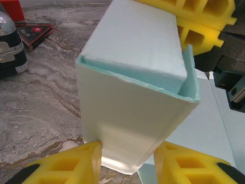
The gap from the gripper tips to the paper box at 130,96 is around 4.9 cm.
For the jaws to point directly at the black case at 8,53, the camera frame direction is up.
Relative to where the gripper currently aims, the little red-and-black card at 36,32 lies 13.0 cm to the left and 5.7 cm up.
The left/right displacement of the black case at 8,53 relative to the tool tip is 11.1 cm to the left.
